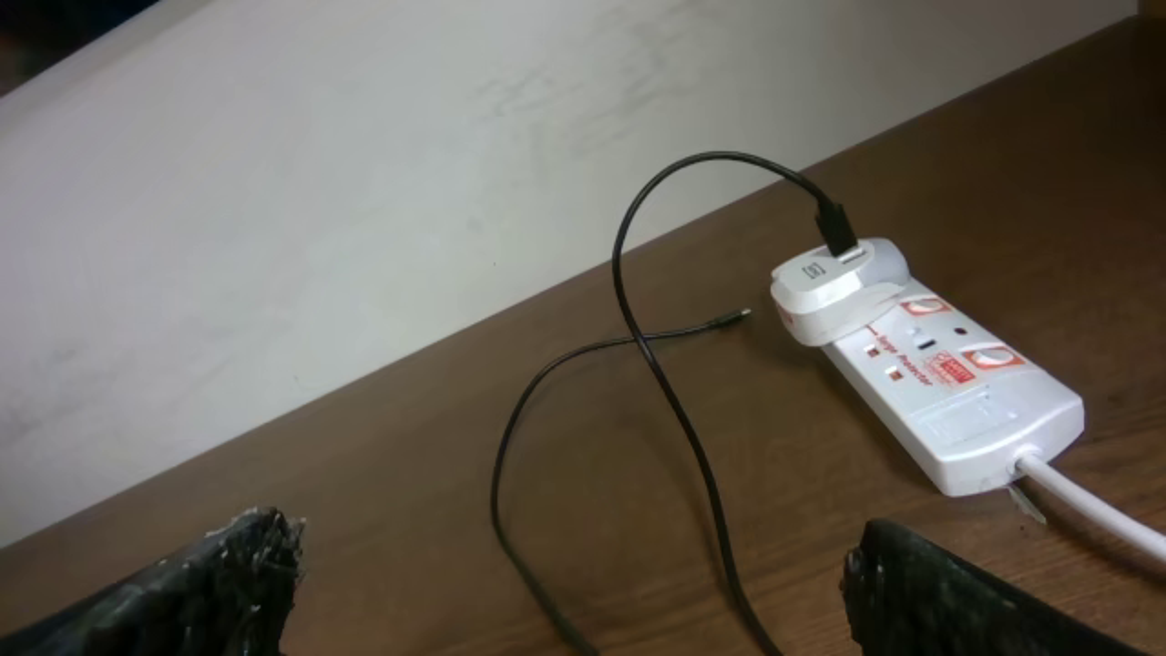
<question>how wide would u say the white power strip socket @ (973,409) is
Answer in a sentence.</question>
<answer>The width across the white power strip socket @ (973,409) works out to 2.7 inches.</answer>
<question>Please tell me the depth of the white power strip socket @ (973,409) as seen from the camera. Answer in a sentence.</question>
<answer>The camera's distance to the white power strip socket @ (973,409) comes out to 10.1 inches.</answer>
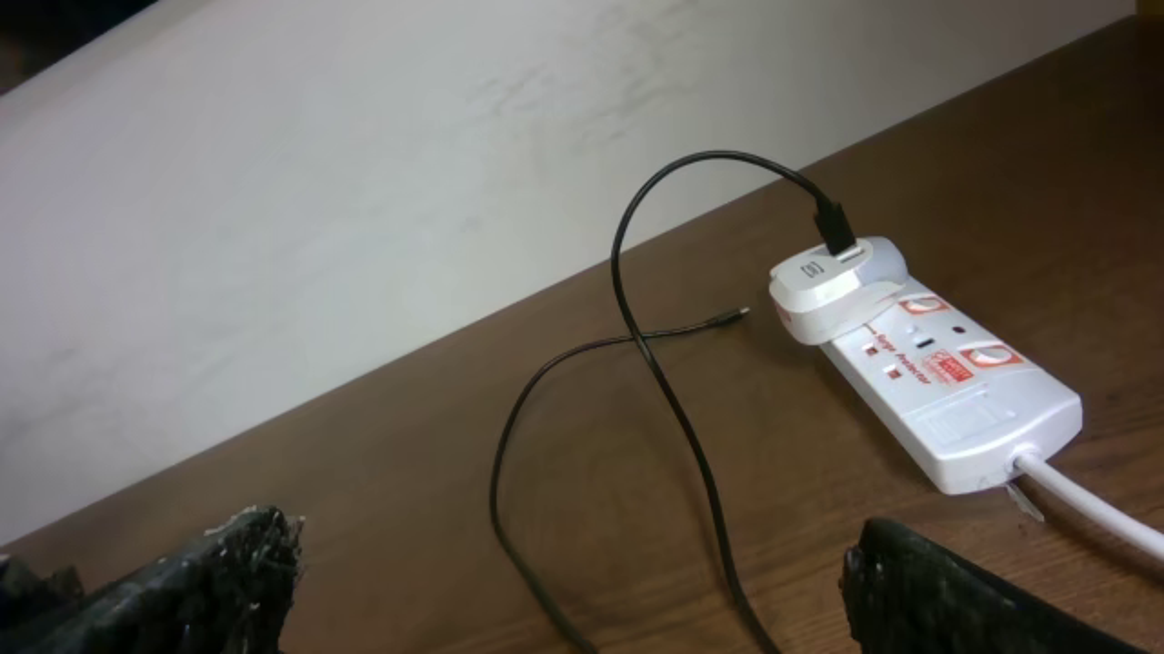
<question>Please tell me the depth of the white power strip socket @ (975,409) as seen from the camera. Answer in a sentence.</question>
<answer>The camera's distance to the white power strip socket @ (975,409) comes out to 10.0 inches.</answer>
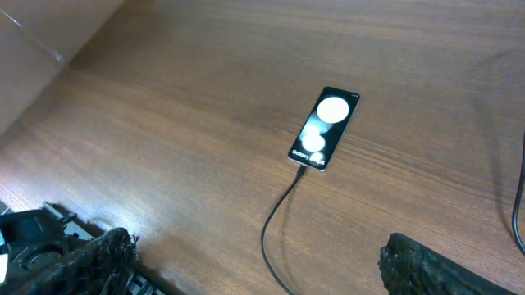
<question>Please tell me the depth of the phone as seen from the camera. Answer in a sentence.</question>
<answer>The camera's distance to the phone comes out to 18.2 inches.</answer>
